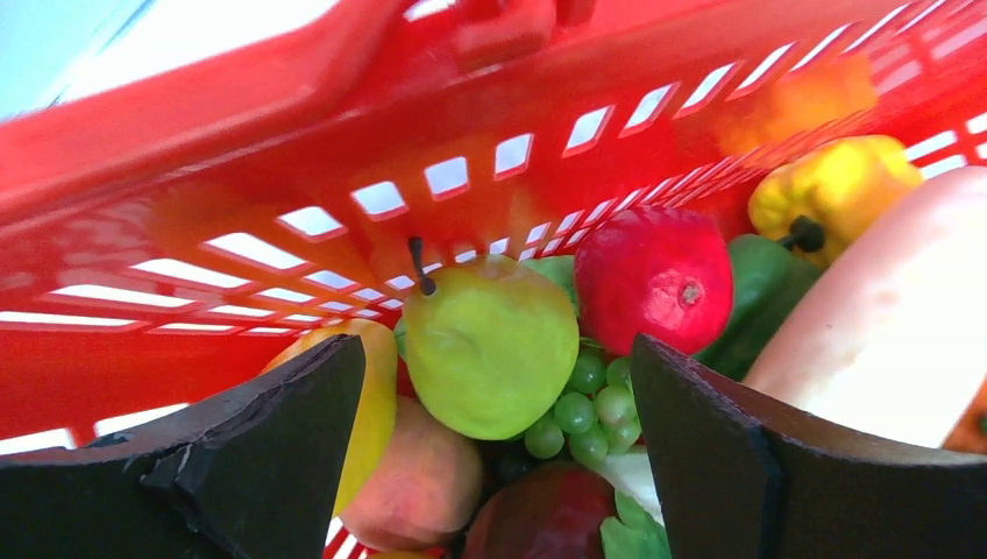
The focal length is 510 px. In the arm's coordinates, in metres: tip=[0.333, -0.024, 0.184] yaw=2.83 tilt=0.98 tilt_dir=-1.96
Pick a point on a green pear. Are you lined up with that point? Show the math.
Green pear: pixel (489, 351)
Where the gripper would land if lowered vertically: (489, 345)
Gap right in the picture ≈ 0.001 m
Gap up in the picture ≈ -0.002 m
Picture right, in the arm's axes = (cos(yaw), sin(yaw)) = (cos(2.83), sin(2.83)) = (-0.952, 0.307)
Picture up, in the arm's axes = (-sin(yaw), cos(yaw)) = (-0.307, -0.952)
Move = gap right * picture right + gap up * picture up = 0.001 * (-0.952, 0.307) + (-0.002) * (-0.307, -0.952) = (0.000, 0.002) m
New position = tip + move = (0.333, -0.024) + (0.000, 0.002) = (0.333, -0.022) m
Distance to move = sqrt(0.000^2 + 0.002^2) = 0.002 m
Lined up (within 0.02 m)? 0.002 < 0.02, so yes
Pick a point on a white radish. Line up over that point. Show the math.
White radish: pixel (886, 316)
Where the gripper would land if lowered vertically: (489, 345)
Gap right in the picture ≈ 0.155 m
Gap up in the picture ≈ 0.011 m
Picture right, in the arm's axes = (cos(yaw), sin(yaw)) = (cos(2.83), sin(2.83)) = (-0.952, 0.307)
Picture up, in the arm's axes = (-sin(yaw), cos(yaw)) = (-0.307, -0.952)
Move = gap right * picture right + gap up * picture up = 0.155 * (-0.952, 0.307) + 0.011 * (-0.307, -0.952) = (-0.151, 0.037) m
New position = tip + move = (0.333, -0.024) + (-0.151, 0.037) = (0.182, 0.013) m
Distance to move = sqrt((-0.151)^2 + 0.037^2) = 0.155 m
Lined up to begin with (within 0.02 m)? 0.155 >= 0.02, so no
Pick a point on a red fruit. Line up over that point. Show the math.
Red fruit: pixel (652, 274)
Where the gripper would land if lowered vertically: (489, 345)
Gap right in the picture ≈ 0.070 m
Gap up in the picture ≈ 0.029 m
Picture right, in the arm's axes = (cos(yaw), sin(yaw)) = (cos(2.83), sin(2.83)) = (-0.952, 0.307)
Picture up, in the arm's axes = (-sin(yaw), cos(yaw)) = (-0.307, -0.952)
Move = gap right * picture right + gap up * picture up = 0.070 * (-0.952, 0.307) + 0.029 * (-0.307, -0.952) = (-0.076, -0.006) m
New position = tip + move = (0.333, -0.024) + (-0.076, -0.006) = (0.257, -0.030) m
Distance to move = sqrt((-0.076)^2 + (-0.006)^2) = 0.076 m
Lined up to begin with (within 0.02 m)? 0.076 >= 0.02, so no
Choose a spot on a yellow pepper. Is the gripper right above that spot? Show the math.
Yellow pepper: pixel (832, 188)
Where the gripper would land if lowered vertically: (489, 345)
Gap right in the picture ≈ 0.183 m
Gap up in the picture ≈ 0.079 m
Picture right, in the arm's axes = (cos(yaw), sin(yaw)) = (cos(2.83), sin(2.83)) = (-0.952, 0.307)
Picture up, in the arm's axes = (-sin(yaw), cos(yaw)) = (-0.307, -0.952)
Move = gap right * picture right + gap up * picture up = 0.183 * (-0.952, 0.307) + 0.079 * (-0.307, -0.952) = (-0.198, -0.019) m
New position = tip + move = (0.333, -0.024) + (-0.198, -0.019) = (0.135, -0.043) m
Distance to move = sqrt((-0.198)^2 + (-0.019)^2) = 0.199 m
Lined up (within 0.02 m)? 0.199 >= 0.02, so no
